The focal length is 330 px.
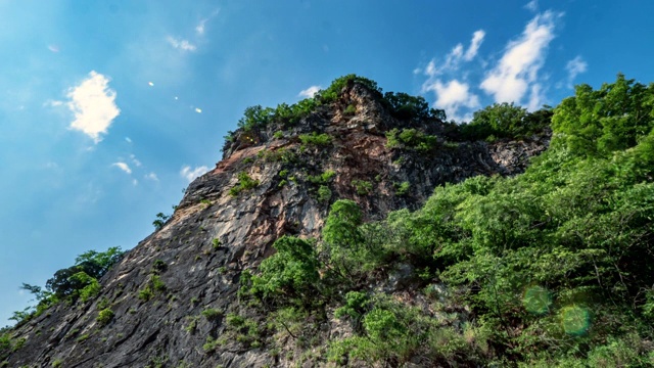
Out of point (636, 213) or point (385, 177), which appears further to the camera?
point (385, 177)

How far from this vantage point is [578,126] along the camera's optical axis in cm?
1566

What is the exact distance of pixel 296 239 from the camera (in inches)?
637

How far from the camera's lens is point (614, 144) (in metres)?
14.1

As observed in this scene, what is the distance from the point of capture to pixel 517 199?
1159cm

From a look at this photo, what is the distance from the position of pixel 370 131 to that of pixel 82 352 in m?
27.1

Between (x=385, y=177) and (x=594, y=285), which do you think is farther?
(x=385, y=177)

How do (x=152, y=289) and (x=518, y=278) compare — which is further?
(x=152, y=289)

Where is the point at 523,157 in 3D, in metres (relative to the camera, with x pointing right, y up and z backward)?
(17.81, 2.36, -29.88)

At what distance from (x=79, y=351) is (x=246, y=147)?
2277 centimetres

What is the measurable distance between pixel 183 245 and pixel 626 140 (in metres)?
26.2

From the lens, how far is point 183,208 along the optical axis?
29250 mm

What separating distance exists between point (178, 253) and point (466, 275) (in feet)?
63.8

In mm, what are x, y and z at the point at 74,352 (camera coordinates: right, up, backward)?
(-14039, -9331, -18312)

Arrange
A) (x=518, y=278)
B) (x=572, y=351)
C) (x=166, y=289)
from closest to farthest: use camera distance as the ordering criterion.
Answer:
1. (x=572, y=351)
2. (x=518, y=278)
3. (x=166, y=289)

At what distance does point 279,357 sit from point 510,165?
86.0 ft

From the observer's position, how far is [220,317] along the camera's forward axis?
16828mm

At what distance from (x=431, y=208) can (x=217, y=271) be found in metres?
13.2

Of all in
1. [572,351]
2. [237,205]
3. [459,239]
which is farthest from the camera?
[237,205]

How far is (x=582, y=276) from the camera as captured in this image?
36.3 feet

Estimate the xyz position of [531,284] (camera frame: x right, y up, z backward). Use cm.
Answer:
(689, -338, -1109)

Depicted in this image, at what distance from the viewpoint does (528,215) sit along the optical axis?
11.6m

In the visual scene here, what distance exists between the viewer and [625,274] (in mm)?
10141
